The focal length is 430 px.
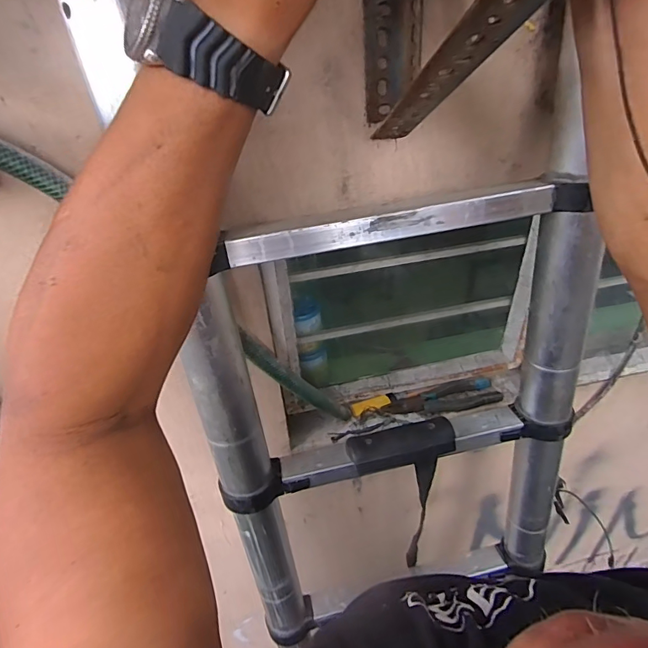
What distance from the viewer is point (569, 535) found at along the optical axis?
1165 mm

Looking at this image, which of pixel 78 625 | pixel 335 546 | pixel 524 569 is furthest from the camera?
pixel 335 546

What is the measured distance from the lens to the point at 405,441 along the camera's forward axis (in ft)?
1.74

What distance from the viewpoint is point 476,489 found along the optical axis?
90.4 cm

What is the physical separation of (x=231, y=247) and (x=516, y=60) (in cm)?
32.2

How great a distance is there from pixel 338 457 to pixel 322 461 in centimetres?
2.1

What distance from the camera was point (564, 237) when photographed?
0.43m

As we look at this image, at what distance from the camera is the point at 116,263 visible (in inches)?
8.19

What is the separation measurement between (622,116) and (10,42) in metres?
0.42

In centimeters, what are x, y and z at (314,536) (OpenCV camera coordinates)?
(-1.8, 43.0, 86.3)

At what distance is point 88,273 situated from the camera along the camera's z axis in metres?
0.20

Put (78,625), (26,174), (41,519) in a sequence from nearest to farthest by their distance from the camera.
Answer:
(78,625) < (41,519) < (26,174)

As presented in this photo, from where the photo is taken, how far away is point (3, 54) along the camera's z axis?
1.083ft

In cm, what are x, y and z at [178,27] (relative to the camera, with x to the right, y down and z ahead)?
(-5.9, -12.1, 17.4)

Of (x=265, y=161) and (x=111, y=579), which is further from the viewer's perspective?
(x=265, y=161)

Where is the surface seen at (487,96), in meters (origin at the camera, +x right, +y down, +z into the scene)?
(0.160, -0.223, 0.420)

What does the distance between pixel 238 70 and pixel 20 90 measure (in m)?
0.27

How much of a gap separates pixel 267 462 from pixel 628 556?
4.446 feet

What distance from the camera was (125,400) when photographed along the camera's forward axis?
0.24 meters

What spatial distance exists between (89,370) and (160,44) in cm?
15.2

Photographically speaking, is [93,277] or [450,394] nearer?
[93,277]

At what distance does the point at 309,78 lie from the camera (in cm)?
38.0

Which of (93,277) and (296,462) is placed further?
(296,462)
